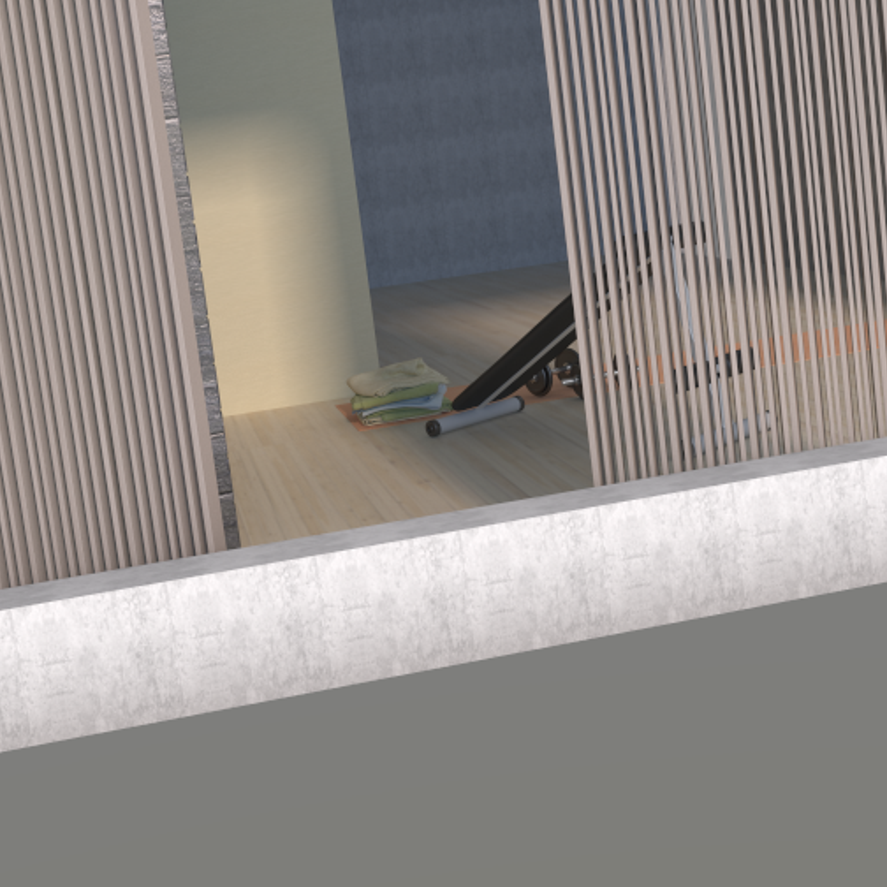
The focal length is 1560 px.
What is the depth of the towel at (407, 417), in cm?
666.1
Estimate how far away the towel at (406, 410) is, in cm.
665.4
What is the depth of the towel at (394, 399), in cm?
661.2
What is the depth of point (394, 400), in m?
6.591
